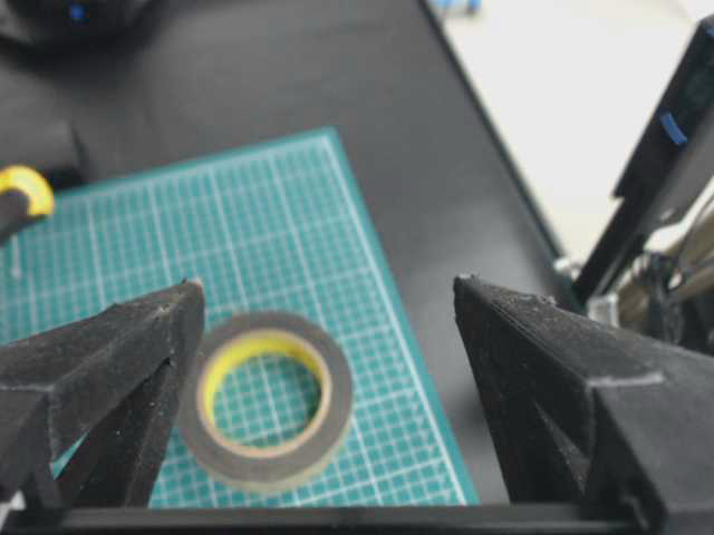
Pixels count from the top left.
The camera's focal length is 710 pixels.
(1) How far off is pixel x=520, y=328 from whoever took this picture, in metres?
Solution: It's roughly 0.118 metres from the lens.
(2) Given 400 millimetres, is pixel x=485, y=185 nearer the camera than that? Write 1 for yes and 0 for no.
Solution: 0
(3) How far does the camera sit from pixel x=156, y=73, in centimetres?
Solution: About 63.4 centimetres from the camera.
